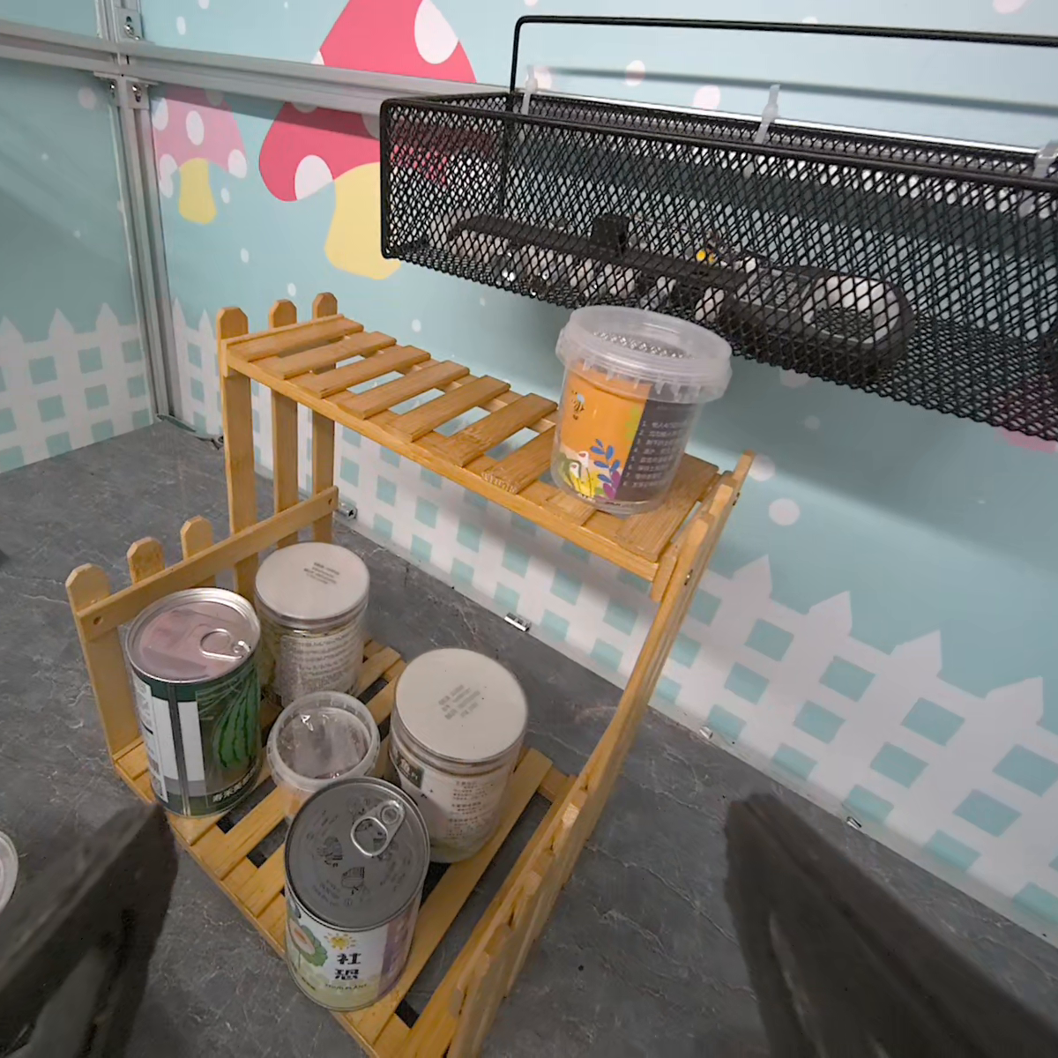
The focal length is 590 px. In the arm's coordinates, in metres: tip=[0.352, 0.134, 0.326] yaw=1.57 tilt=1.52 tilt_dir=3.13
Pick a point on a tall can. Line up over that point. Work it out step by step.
Tall can: at (191, 641)
Going straight down, the gripper lands: below the image
Offset right in the image: about -0.133 m
Offset up in the image: about 0.215 m
Image right, in the arm's axes = (cos(yaw), sin(yaw)) = (cos(1.57), sin(1.57)) = (0.001, 1.000)
Image up, in the arm's axes = (-sin(yaw), cos(yaw)) = (-1.000, 0.001)
Move = offset right * image right + offset up * image up = -0.133 * (0.001, 1.000) + 0.215 * (-1.000, 0.001) = (-0.215, -0.133) m
Target = tip + move = (0.352, 0.134) + (-0.215, -0.133) = (0.137, 0.001) m
Distance to move = sqrt((-0.215)^2 + (-0.133)^2) = 0.253 m
Lined up before the move (within 0.02 m)? 0.253 >= 0.02, so no
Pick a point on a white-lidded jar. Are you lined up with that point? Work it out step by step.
White-lidded jar: at (462, 711)
Going straight down, the gripper lands: below the image
Offset right in the image: about 0.034 m
Offset up in the image: about 0.203 m
Image right, in the arm's axes = (cos(yaw), sin(yaw)) = (cos(1.57), sin(1.57)) = (0.001, 1.000)
Image up, in the arm's axes = (-sin(yaw), cos(yaw)) = (-1.000, 0.001)
Move = offset right * image right + offset up * image up = 0.034 * (0.001, 1.000) + 0.203 * (-1.000, 0.001) = (-0.203, 0.034) m
Target = tip + move = (0.352, 0.134) + (-0.203, 0.034) = (0.149, 0.168) m
Distance to move = sqrt((-0.203)^2 + 0.034^2) = 0.206 m
Lined up (within 0.02 m)? 0.206 >= 0.02, so no
